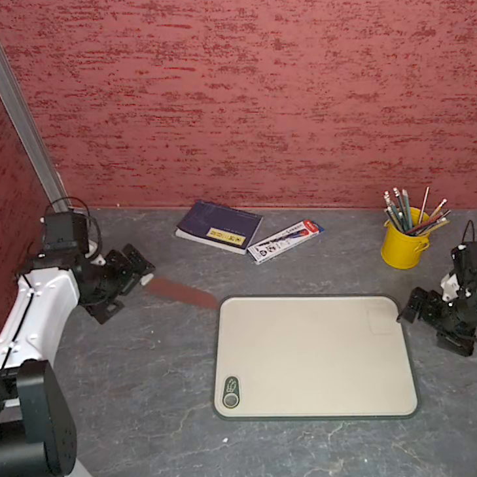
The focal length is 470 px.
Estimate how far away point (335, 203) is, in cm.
126.2
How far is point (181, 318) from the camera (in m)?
1.03
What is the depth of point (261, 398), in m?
0.91
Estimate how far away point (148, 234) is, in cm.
119.0
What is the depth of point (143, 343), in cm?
98.9
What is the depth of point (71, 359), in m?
0.97
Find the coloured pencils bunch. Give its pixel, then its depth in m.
(398, 207), 1.072 m
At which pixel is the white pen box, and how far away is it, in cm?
(297, 234), 116.8 cm
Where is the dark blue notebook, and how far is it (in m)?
(230, 229), 1.176 m
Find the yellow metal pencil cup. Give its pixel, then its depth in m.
(398, 245), 1.060 m
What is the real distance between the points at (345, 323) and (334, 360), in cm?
9.6
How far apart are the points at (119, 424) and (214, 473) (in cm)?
20.3
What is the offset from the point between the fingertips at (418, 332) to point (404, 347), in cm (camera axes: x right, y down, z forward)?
-1.0, 4.2, 5.8
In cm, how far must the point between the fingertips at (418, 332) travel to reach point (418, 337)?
9.0
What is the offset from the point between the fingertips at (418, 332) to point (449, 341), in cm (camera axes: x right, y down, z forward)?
2.5, 0.2, -9.1
